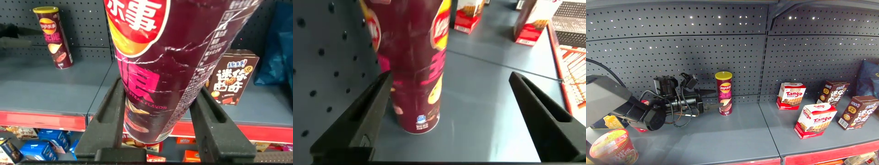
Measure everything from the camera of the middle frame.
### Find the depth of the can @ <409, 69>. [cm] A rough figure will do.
13 cm

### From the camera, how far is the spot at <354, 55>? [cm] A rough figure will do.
15 cm

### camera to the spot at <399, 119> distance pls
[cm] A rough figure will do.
19 cm

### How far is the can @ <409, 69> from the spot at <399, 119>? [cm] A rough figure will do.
9 cm

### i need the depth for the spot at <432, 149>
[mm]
186 mm

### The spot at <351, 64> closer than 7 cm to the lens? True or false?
false

